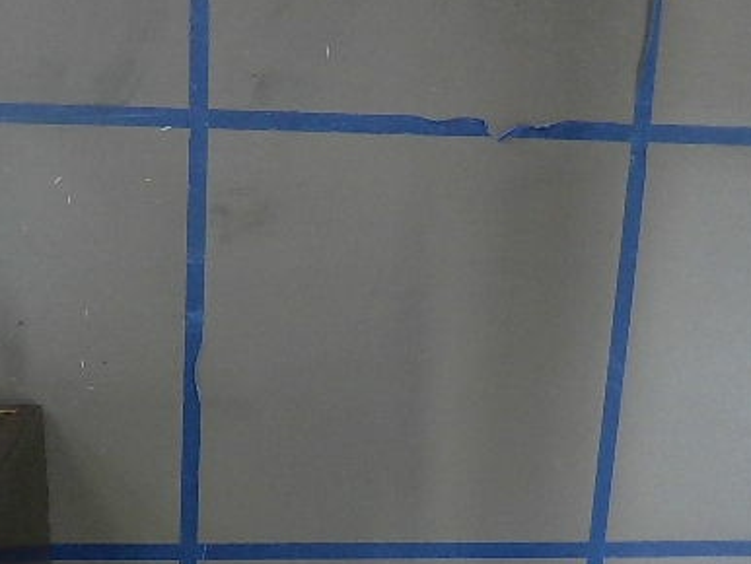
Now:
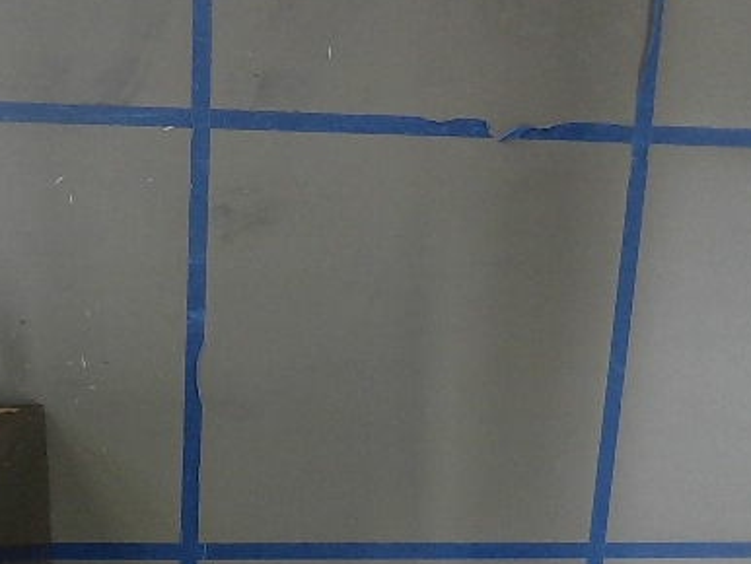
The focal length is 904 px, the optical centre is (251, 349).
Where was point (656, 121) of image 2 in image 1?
[655, 119]
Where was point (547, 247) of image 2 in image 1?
[546, 246]
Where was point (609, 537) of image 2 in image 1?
[610, 537]
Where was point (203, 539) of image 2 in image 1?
[202, 539]
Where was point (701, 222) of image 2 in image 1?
[700, 221]
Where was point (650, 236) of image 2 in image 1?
[649, 234]
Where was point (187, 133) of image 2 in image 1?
[185, 133]
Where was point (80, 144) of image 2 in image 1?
[78, 145]
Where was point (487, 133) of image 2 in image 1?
[485, 132]
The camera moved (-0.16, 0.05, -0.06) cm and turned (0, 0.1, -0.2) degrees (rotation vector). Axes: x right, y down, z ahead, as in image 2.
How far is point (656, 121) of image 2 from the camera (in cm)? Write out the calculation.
Match in image 1: (655, 119)
Lens distortion: small
Corrected for the turn = (655, 119) rotated by (0, -0.1, 0.2) degrees = (654, 121)
Disparity in x = 654 - 656 = -2 px, too small to triangulate
Depth ≈ 48.3 cm
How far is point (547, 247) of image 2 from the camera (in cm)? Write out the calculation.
Match in image 1: (546, 246)
Lens distortion: small
Corrected for the turn = (546, 246) rotated by (0, -0.1, 0.2) degrees = (545, 247)
Disparity in x = 545 - 547 = -2 px, too small to triangulate
Depth ≈ 49.2 cm
